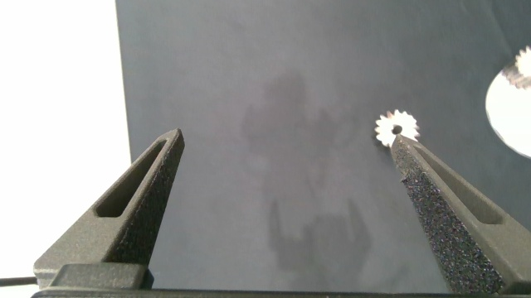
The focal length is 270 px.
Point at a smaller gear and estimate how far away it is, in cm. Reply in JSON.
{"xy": [395, 124], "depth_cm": 34.4}
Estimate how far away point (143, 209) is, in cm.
8.2
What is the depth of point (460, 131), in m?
0.353
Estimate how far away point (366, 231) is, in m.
0.352
